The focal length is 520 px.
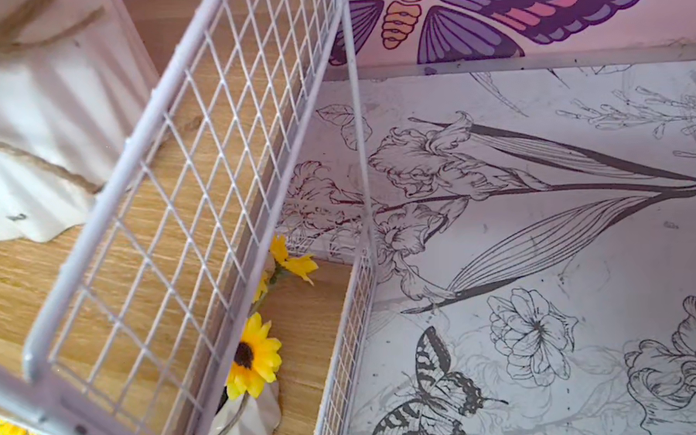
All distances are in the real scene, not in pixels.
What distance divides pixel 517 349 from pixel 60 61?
34.8 centimetres

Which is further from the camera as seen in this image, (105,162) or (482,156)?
(482,156)

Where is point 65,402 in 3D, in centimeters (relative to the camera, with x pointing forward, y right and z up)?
(7.9, -4.6, -2.8)

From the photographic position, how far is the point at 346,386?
37.5cm

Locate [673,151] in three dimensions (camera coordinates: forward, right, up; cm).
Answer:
(46.6, 24.4, 5.1)

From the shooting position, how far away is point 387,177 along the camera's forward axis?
0.482 meters

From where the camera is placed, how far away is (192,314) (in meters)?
0.151

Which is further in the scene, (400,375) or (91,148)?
(400,375)

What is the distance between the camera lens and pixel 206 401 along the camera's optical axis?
0.144m

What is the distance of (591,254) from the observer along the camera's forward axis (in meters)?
0.428

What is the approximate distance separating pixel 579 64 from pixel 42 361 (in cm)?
54.2

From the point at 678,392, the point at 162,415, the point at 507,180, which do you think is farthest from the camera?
the point at 507,180

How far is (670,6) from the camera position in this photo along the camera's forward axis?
515mm

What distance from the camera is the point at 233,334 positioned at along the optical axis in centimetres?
15.5

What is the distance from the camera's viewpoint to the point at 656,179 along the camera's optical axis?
45.4 centimetres

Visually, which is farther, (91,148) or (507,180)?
(507,180)

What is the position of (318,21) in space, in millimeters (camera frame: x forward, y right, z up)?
(215, -14, 77)

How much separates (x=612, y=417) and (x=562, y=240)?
0.118 m

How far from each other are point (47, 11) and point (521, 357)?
35.8cm

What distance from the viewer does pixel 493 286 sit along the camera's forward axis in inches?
16.62

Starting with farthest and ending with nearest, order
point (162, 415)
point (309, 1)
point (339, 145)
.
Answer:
point (339, 145) → point (309, 1) → point (162, 415)

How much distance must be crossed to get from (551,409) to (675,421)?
6.6cm

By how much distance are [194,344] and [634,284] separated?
355mm
